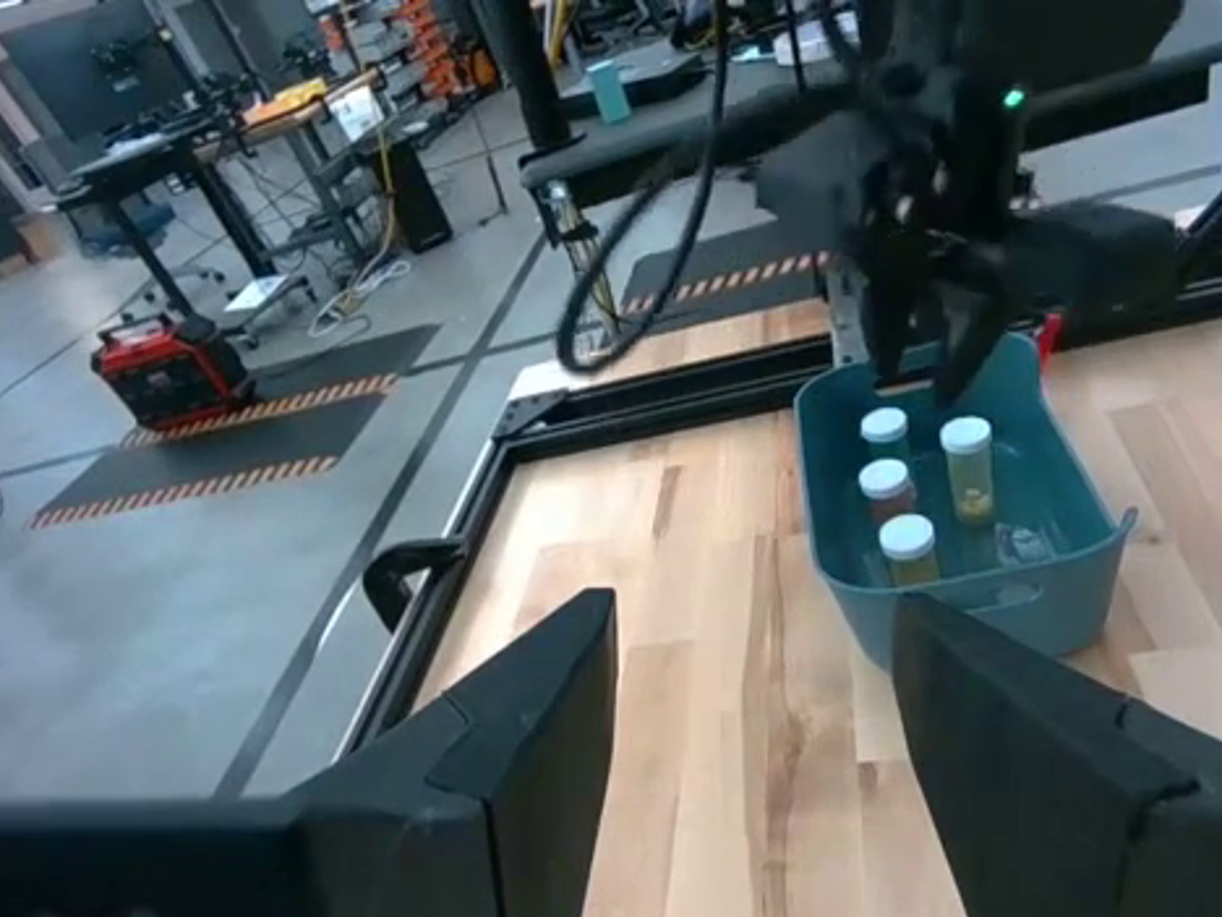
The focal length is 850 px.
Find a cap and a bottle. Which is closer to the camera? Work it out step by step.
Cap: pixel (909, 531), depth ≈ 42.7 cm
Bottle: pixel (967, 432), depth ≈ 48.2 cm
Comparison: 42.7 < 48.2
Answer: cap
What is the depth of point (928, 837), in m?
0.368
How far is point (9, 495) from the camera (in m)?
3.542
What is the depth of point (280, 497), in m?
2.782
